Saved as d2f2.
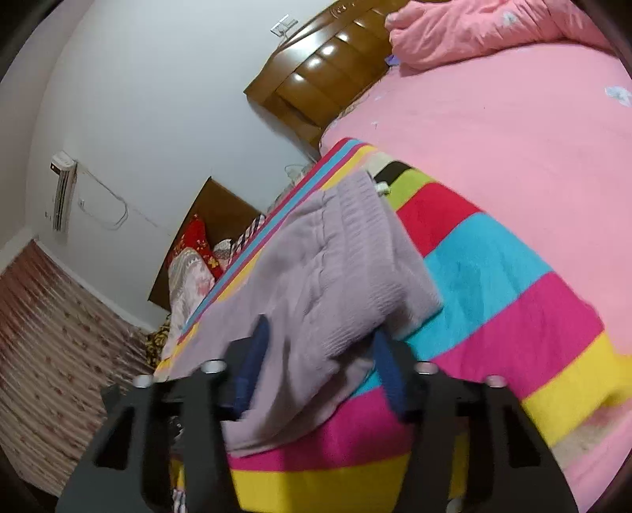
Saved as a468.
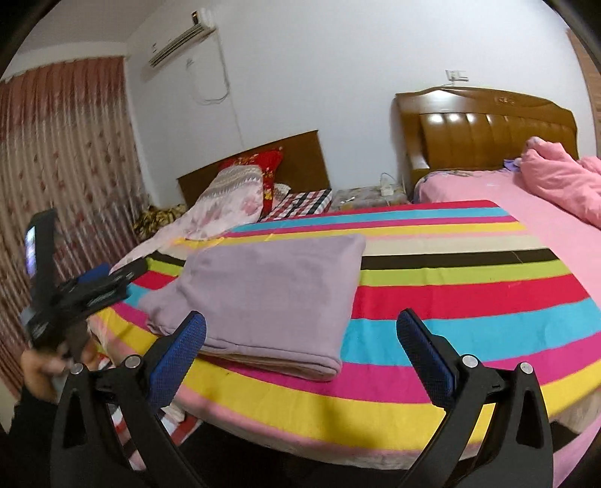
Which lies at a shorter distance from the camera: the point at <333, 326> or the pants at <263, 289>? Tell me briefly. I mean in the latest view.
The closer one is the point at <333, 326>.
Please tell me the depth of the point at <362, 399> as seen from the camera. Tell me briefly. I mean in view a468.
I'd estimate 168 millimetres.
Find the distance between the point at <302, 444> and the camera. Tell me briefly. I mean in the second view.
Estimated at 143 millimetres.
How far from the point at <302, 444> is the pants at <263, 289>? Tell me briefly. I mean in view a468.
About 188 millimetres.
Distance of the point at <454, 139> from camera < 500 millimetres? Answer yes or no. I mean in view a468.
no
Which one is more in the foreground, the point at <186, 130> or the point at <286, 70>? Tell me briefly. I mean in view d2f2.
The nearer one is the point at <286, 70>.
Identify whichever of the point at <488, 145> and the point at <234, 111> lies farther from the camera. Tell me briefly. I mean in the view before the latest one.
The point at <234, 111> sits farther back.
